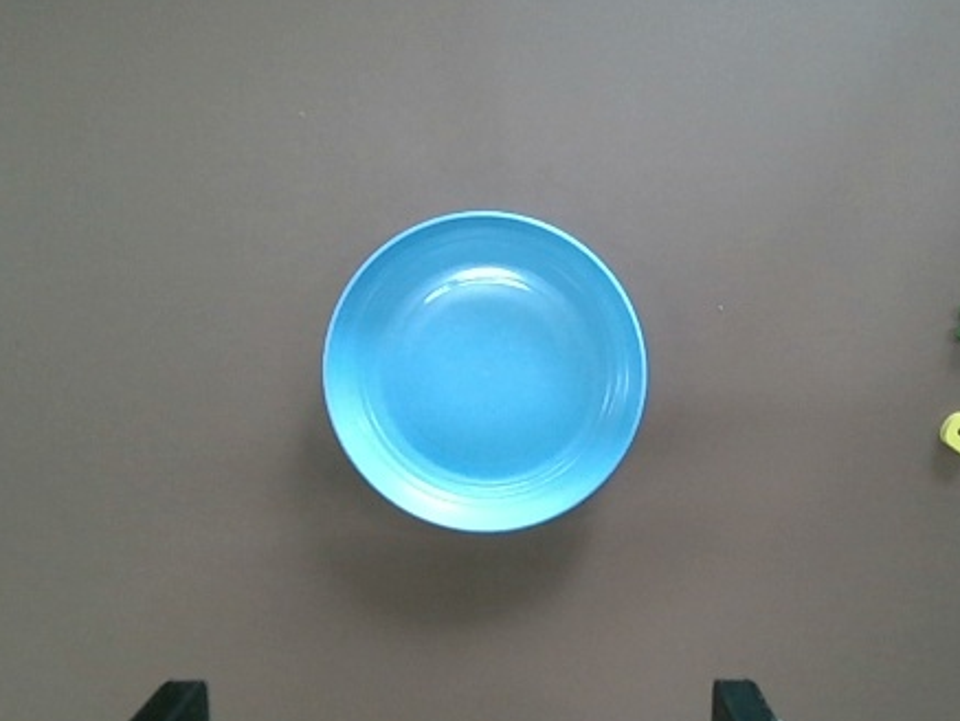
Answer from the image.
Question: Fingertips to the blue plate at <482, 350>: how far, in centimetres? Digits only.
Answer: 38.1

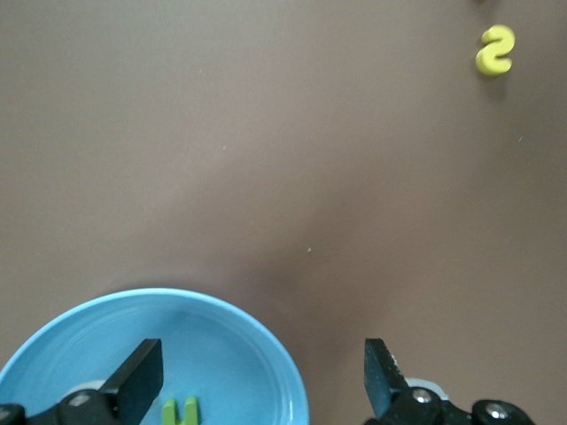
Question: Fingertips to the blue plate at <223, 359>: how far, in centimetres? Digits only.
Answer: 8.6

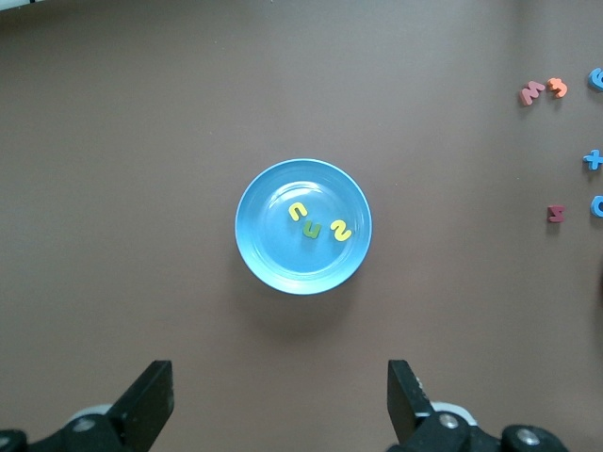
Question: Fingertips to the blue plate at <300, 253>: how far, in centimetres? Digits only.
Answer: 38.7

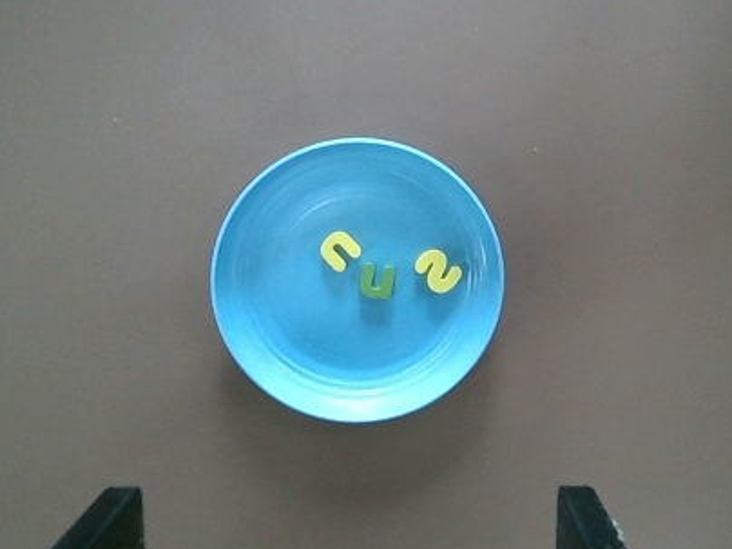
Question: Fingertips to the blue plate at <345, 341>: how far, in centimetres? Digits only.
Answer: 33.6

